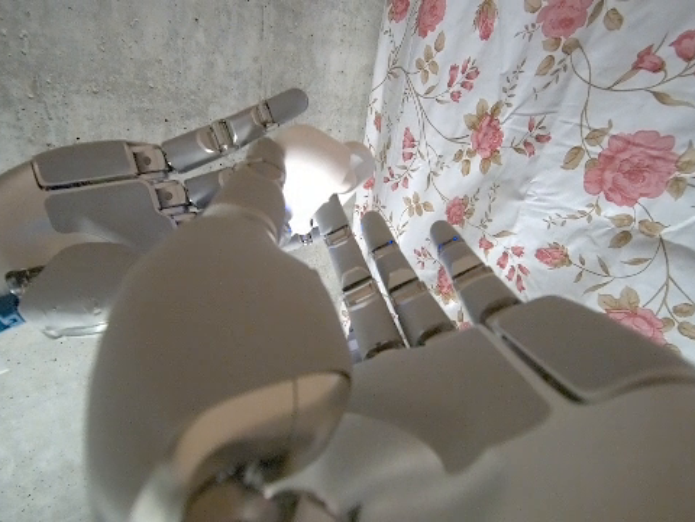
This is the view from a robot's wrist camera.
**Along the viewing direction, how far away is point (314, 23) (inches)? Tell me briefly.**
Relative to the camera, point (314, 23) sits at a depth of 26.3in.

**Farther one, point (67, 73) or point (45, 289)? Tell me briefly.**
In this photo, of point (67, 73) and point (45, 289), the more distant one is point (67, 73).

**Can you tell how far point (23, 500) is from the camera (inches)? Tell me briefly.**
Point (23, 500) sits 30.1in from the camera.

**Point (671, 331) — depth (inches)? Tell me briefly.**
The distance between the lens and point (671, 331) is 14.8in.

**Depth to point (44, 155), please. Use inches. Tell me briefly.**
Point (44, 155) sits 6.7in from the camera.

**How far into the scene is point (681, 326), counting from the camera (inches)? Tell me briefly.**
Point (681, 326) is at a depth of 14.5in.

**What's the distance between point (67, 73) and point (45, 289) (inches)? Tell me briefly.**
The distance separating point (67, 73) and point (45, 289) is roughly 20.3in.

